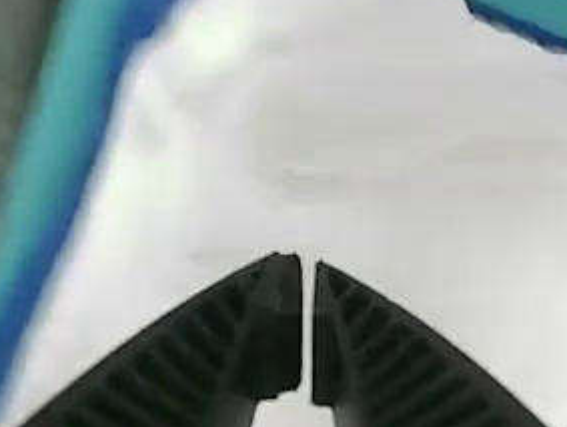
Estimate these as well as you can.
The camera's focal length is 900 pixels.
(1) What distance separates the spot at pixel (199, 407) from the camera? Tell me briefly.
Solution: From where the picture was taken, the spot at pixel (199, 407) is about 104 millimetres away.
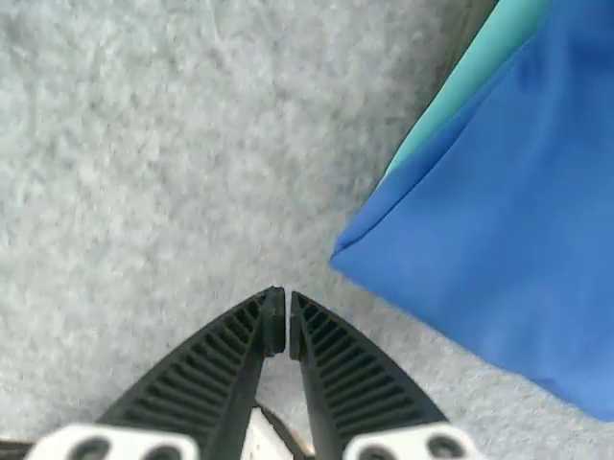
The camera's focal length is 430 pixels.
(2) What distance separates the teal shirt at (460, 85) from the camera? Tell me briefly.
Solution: From where the picture was taken, the teal shirt at (460, 85) is about 158 millimetres away.
